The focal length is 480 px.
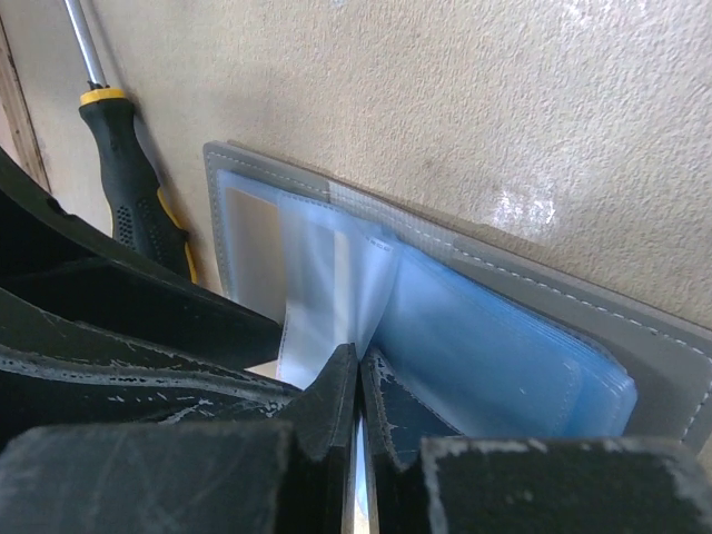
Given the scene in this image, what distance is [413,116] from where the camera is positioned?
0.112 metres

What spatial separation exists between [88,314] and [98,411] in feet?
0.117

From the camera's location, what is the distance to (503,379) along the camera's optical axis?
112 mm

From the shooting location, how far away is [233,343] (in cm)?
16.1

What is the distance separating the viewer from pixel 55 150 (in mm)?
309

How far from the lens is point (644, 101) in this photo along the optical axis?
7.9 centimetres

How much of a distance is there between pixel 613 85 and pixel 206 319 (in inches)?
4.93

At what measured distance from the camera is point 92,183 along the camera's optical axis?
11.09 inches

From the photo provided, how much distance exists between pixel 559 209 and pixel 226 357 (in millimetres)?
116

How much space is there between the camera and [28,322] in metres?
0.096

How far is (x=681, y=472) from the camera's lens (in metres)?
0.031

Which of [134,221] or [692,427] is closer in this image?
[692,427]

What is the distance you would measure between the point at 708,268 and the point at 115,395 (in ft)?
0.405

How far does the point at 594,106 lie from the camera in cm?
8.4

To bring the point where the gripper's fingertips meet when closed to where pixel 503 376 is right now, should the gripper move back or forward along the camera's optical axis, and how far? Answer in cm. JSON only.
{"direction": "back", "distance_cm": 3.6}

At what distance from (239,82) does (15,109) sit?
9.74 inches

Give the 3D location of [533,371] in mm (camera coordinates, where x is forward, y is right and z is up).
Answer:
(106, 39, -23)

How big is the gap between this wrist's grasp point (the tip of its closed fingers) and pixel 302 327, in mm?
29

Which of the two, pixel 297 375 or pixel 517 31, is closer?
pixel 517 31

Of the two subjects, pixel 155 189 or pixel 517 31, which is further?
pixel 155 189

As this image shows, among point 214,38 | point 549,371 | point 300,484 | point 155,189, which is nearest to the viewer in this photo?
point 300,484

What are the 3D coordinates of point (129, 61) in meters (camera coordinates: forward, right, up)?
(0.197, -0.091, 0.083)

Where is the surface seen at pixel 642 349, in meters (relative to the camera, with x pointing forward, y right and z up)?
(0.091, 0.055, -0.016)

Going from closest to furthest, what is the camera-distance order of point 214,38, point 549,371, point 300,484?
point 300,484, point 549,371, point 214,38

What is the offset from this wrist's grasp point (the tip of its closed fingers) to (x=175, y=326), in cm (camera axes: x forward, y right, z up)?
(0.2, -5.8, 1.0)

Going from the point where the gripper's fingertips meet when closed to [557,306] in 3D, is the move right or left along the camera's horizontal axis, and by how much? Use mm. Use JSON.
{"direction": "right", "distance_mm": 41}

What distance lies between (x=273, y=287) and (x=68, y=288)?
6.4cm
